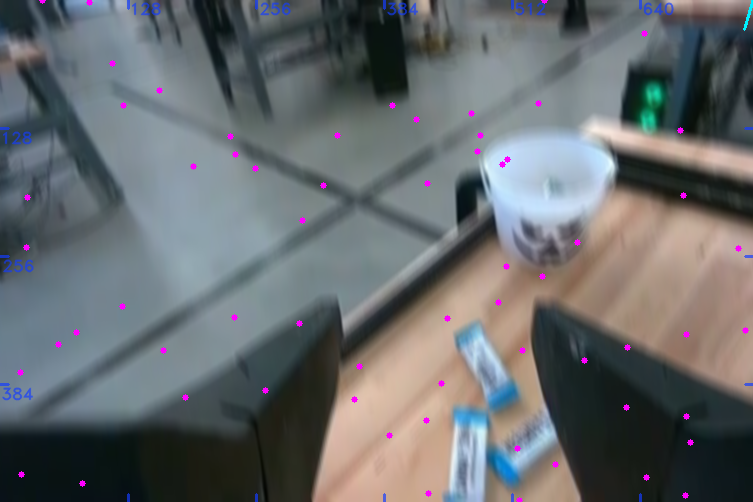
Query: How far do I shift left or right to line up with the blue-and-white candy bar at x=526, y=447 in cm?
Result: 9.7 centimeters to the right.
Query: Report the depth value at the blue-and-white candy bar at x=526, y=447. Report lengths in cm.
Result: About 39.9 centimeters.
